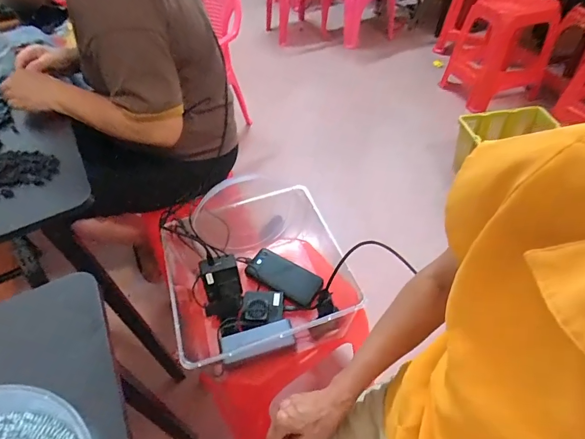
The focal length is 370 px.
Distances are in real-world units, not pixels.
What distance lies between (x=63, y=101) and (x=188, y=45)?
0.851ft

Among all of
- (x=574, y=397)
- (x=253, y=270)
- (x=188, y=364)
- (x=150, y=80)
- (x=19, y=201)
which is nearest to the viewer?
(x=574, y=397)

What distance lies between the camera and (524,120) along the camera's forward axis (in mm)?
1570

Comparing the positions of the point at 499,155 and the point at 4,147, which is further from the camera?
the point at 4,147

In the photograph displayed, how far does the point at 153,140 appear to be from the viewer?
72.8 centimetres

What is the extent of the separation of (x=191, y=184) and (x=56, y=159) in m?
0.33

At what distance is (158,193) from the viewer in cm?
90.6

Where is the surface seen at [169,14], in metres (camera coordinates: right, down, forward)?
(-0.227, -0.378, 0.685)

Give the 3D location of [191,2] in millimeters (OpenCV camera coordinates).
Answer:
(-197, -426, 726)

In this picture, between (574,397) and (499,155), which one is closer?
(574,397)

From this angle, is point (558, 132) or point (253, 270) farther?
point (253, 270)

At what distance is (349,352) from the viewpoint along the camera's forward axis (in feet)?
2.59

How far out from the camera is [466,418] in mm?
275

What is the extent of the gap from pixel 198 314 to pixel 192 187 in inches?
13.04

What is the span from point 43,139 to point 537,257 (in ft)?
2.50

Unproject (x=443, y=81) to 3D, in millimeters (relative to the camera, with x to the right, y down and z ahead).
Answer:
(903, -830, 2220)

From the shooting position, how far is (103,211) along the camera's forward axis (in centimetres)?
88.5

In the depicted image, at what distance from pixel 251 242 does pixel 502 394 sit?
2.046 ft

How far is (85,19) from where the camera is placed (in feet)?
2.22

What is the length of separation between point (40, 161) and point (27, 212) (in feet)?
0.36

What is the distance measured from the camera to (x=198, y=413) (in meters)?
1.01

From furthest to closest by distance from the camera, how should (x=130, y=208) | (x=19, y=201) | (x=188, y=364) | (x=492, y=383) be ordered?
(x=130, y=208) → (x=19, y=201) → (x=188, y=364) → (x=492, y=383)

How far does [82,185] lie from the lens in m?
0.60
